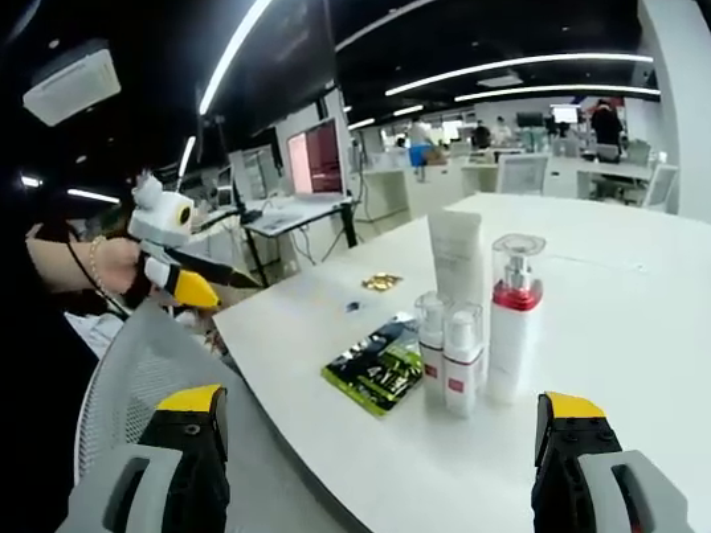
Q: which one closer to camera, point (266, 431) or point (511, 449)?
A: point (511, 449)
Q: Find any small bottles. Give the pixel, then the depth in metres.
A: (464, 357), 0.20 m
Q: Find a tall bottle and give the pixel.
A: (514, 319)
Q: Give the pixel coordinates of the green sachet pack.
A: (375, 365)
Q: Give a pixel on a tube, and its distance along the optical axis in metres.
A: (456, 253), 0.22 m
